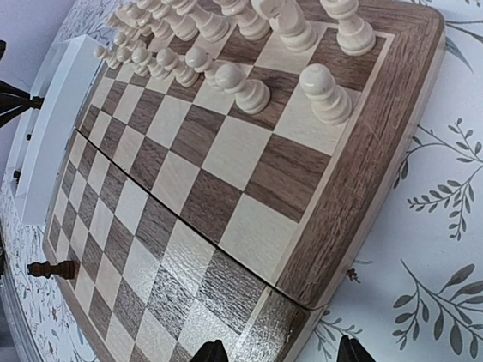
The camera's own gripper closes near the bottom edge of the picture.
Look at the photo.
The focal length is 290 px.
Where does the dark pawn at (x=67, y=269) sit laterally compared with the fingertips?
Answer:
About 17.7 cm to the left, I think.
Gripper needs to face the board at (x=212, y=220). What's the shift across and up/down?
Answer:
I'd say 3.1 cm to the left and 2.3 cm up.
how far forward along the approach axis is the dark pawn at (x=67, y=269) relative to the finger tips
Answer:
The dark pawn at (x=67, y=269): 9.5 cm.
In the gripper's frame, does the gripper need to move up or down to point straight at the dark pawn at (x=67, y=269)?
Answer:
In the end effector's frame, the vertical direction toward the dark pawn at (x=67, y=269) is down.
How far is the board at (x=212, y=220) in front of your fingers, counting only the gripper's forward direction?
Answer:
About 5.6 cm.
